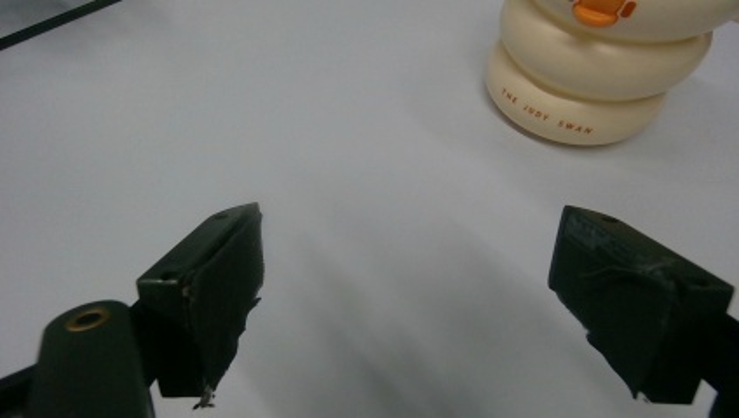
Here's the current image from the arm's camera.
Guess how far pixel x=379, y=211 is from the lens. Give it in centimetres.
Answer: 19.7 centimetres
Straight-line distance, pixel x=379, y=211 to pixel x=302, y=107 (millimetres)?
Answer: 94 millimetres
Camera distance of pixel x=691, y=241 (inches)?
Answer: 7.4 inches
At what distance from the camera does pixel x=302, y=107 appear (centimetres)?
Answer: 24.2 centimetres
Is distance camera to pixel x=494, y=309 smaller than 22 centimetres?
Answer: yes
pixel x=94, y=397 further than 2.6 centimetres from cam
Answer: yes
